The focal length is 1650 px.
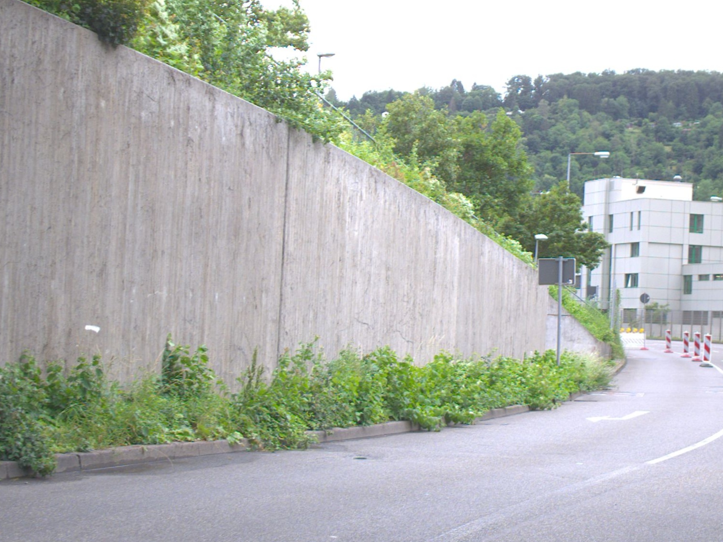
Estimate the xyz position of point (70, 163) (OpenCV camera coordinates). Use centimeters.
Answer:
(-269, -98, 1517)

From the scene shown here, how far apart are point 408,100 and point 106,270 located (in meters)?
36.8

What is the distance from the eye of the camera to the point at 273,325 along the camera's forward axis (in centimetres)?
1946

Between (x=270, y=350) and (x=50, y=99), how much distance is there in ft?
18.2

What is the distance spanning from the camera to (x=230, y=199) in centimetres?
1822

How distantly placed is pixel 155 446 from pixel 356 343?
28.1 ft

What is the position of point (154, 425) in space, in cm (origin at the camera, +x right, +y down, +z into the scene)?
(-181, 134, 1433)

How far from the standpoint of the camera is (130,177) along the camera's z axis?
1613 centimetres

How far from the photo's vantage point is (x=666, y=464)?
16.3 metres

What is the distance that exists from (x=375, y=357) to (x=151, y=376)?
6333 mm

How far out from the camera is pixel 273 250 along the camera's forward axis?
19431 mm

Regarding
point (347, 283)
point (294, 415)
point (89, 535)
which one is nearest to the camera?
point (89, 535)

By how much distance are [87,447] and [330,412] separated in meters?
4.51

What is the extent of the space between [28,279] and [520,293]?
72.5 feet

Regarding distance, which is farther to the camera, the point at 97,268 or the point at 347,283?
the point at 347,283

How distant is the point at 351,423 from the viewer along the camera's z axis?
1837cm

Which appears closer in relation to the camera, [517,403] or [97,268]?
[97,268]

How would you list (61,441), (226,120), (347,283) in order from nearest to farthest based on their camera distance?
1. (61,441)
2. (226,120)
3. (347,283)

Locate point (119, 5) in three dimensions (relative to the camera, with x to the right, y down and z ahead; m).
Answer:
(-2.35, -2.56, 15.94)

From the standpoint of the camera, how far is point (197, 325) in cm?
1759

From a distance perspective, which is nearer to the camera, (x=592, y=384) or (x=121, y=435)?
(x=121, y=435)

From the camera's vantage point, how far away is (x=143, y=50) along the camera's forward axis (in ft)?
53.4

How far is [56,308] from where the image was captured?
1501cm
